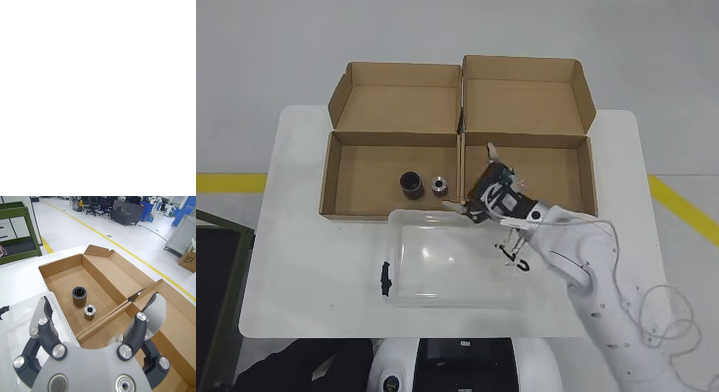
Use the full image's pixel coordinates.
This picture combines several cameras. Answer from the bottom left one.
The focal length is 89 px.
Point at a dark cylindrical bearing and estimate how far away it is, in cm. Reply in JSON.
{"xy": [79, 297], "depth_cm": 28.8}
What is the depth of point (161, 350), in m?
0.27
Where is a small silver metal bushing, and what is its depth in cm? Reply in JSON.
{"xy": [89, 312], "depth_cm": 30.3}
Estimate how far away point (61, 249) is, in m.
1.59
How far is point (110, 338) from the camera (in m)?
0.29
